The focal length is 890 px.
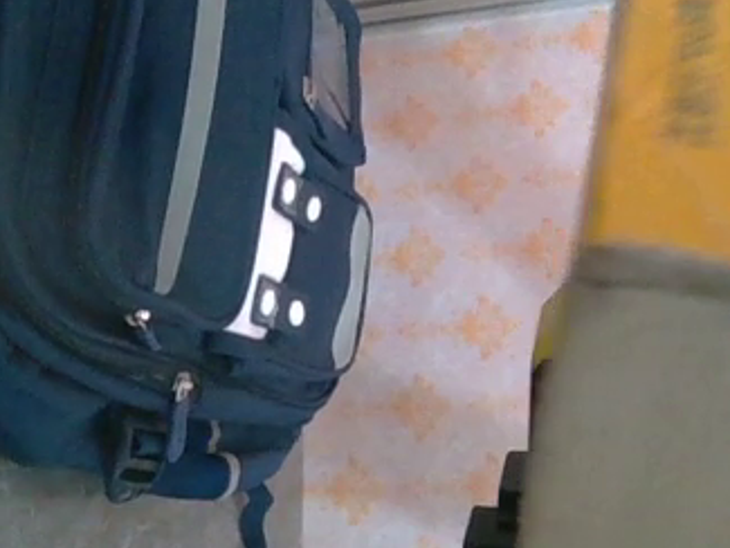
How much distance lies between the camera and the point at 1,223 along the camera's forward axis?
264mm

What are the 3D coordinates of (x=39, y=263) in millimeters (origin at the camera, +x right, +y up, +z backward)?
(-104, 3, -277)

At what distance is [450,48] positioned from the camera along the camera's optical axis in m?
0.896

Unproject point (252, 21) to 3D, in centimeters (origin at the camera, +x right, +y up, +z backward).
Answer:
(-5.0, 11.2, -39.0)

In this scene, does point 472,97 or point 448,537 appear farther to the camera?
point 472,97

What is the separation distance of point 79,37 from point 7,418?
0.135 metres

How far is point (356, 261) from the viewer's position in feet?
1.875

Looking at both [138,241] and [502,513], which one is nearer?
[502,513]

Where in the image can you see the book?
[719, 412]

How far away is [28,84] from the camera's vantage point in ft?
0.852

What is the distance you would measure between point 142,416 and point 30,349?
8.5 centimetres

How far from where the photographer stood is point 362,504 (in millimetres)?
780

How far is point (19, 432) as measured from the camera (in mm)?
313

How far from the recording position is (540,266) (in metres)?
0.809

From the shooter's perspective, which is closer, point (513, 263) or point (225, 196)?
point (225, 196)

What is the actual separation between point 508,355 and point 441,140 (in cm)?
22.4

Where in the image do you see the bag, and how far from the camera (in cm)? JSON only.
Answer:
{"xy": [43, 75], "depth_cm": 26.5}

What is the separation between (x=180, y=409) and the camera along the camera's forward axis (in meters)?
0.375

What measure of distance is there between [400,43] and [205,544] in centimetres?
56.3
